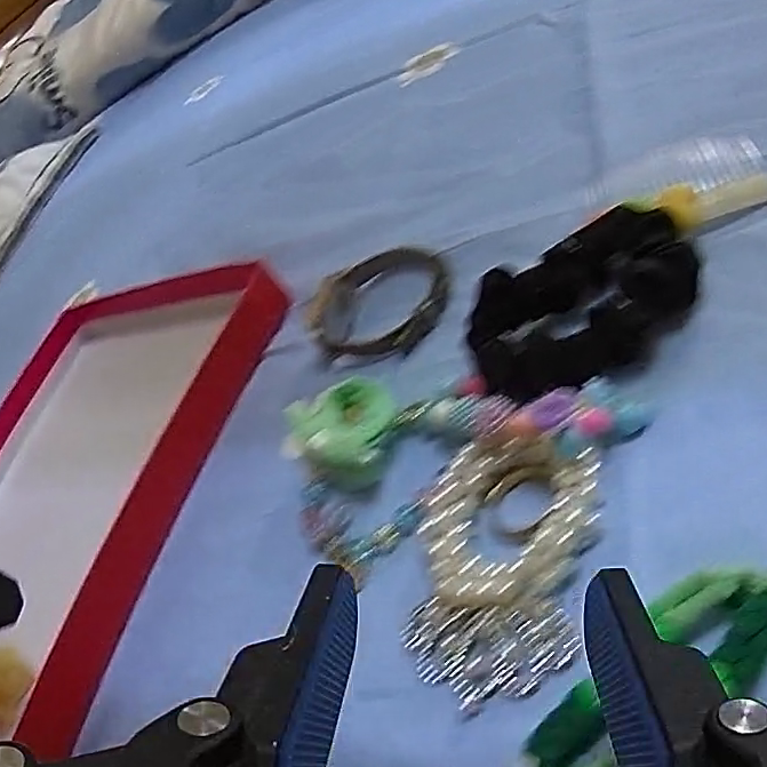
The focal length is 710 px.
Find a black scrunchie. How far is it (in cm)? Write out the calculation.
Location: (631, 255)
Edge pixels: (475, 362), (696, 250)
Size in the image = sqrt((696 - 475)^2 + (362 - 250)^2) = 248 px
True size: about 8.4 cm
Distance = focal length * true size / size in the image = 710 * 8.4 / 248 = 24.0 cm
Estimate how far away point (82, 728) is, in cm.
23.0
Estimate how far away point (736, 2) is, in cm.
33.4
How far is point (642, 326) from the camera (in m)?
0.217
